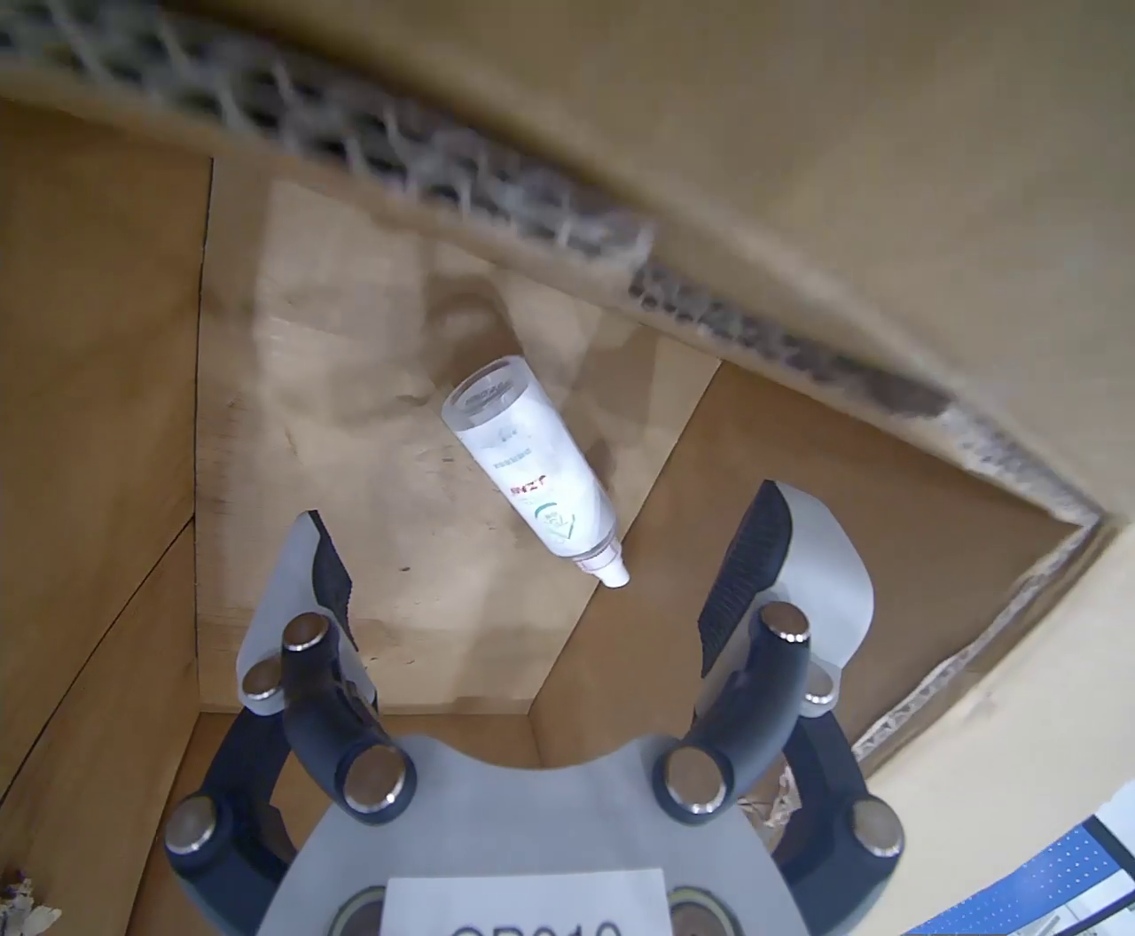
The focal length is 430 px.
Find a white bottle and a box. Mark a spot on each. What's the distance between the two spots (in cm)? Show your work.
White bottle: pixel (532, 460), depth ~ 17.4 cm
Box: pixel (106, 400), depth ~ 11.1 cm
Difference across the image ~ 11.5 cm
Depth difference = 17.4 - 11.1 = 6.3 cm
Distance = sqrt(difference across the image**2 + depth difference**2) = sqrt(11.5**2 + 6.3**2) = 13.1 cm
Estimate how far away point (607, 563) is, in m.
0.226
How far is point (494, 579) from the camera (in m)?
0.254
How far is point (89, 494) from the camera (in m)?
0.111
